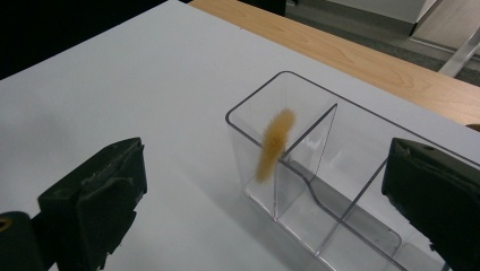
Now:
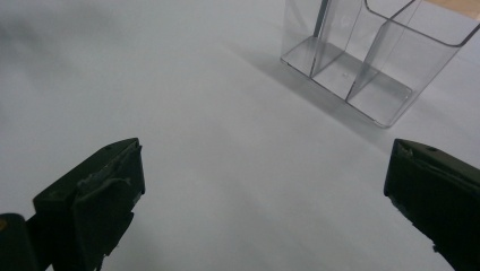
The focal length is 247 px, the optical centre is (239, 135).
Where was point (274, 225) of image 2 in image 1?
out of view
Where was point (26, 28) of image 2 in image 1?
out of view
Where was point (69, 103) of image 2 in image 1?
out of view
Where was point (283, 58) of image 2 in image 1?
[243, 187]
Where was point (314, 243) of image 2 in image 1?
out of view
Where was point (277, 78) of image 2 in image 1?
[238, 218]
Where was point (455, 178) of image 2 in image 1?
on the gripper
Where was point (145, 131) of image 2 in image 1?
out of view
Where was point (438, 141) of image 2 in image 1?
out of view
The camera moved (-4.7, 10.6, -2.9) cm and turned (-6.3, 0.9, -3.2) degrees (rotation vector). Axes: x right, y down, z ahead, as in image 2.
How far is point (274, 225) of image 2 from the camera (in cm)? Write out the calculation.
Same point in image 1: out of view, so can't triangulate
Depth ≈ 17.5 cm
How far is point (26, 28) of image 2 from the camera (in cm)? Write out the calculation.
Same point in image 1: out of view, so can't triangulate
Depth ≈ 31.6 cm
